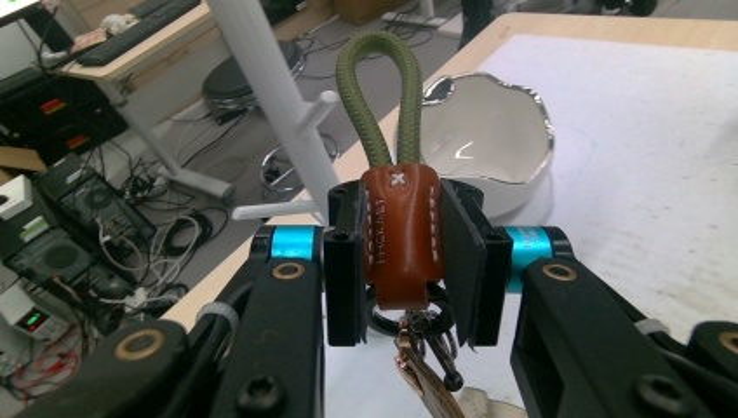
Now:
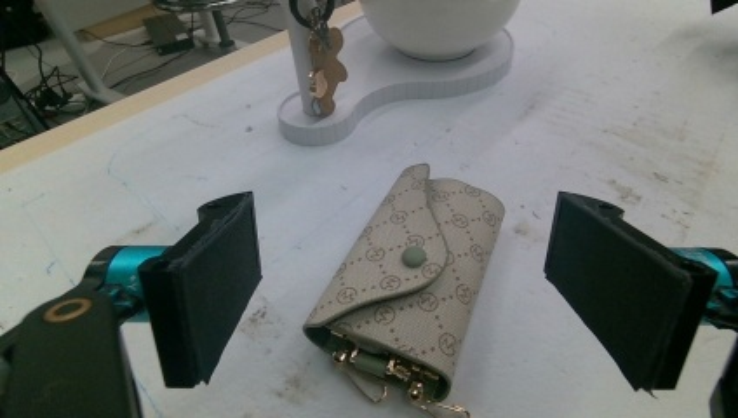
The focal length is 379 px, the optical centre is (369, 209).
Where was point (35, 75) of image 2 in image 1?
[123, 166]
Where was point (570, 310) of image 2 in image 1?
out of view
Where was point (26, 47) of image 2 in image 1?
[110, 141]
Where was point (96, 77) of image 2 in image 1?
[171, 159]
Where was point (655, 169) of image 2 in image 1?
hidden
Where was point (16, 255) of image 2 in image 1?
out of view
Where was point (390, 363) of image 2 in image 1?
out of view
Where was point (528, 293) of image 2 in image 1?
out of view
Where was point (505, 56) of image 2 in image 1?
[546, 202]
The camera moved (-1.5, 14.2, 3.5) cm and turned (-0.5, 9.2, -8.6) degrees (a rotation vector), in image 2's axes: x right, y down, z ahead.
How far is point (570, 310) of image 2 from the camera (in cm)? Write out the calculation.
Same point in image 1: out of view, so can't triangulate
Depth by eye ≈ 17.7 cm
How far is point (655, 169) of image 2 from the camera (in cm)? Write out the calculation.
Same point in image 1: hidden, so can't triangulate
Depth by eye ≈ 24.1 cm
